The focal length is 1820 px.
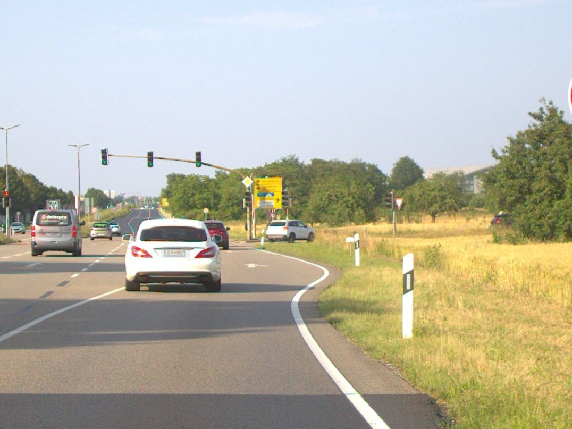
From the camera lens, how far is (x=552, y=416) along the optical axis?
13.2 m

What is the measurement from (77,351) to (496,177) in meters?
53.1

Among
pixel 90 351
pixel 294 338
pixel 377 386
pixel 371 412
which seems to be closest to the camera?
pixel 371 412

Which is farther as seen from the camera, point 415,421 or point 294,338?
point 294,338

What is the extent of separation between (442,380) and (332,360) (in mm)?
3492

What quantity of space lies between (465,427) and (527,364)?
4.65 metres

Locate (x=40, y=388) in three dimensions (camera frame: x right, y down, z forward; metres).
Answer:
(-2.12, 1.50, 15.71)

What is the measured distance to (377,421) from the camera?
1354cm

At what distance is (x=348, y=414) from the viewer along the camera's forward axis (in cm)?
1395

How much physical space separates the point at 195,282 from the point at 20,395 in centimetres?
1913

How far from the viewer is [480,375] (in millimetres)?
16862

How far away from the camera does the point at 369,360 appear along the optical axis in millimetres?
19077

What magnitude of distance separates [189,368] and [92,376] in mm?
1382

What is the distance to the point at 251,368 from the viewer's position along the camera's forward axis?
18036mm

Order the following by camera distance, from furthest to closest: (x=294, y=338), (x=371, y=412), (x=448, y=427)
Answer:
(x=294, y=338) > (x=371, y=412) > (x=448, y=427)

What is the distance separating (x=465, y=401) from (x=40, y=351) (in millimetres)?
6578

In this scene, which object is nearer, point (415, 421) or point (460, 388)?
point (415, 421)

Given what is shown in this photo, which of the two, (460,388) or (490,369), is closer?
(460,388)

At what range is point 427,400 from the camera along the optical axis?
1492cm

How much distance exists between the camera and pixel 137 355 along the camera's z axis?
1945 cm

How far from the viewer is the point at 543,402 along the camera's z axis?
14.6m

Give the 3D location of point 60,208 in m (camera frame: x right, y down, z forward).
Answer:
(-8.77, -0.23, 70.53)

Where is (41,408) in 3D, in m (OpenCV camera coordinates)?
(-1.91, 1.51, 14.16)
